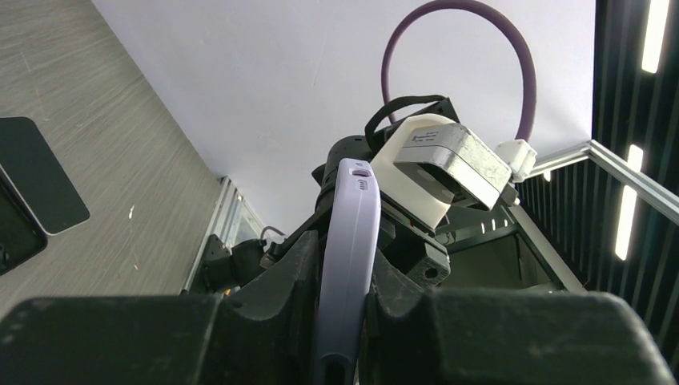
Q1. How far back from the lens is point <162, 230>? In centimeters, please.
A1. 60.4 centimeters

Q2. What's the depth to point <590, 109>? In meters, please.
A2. 0.865 meters

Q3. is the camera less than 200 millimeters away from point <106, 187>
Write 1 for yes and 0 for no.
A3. 0

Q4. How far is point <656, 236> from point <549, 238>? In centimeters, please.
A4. 199.0 centimeters

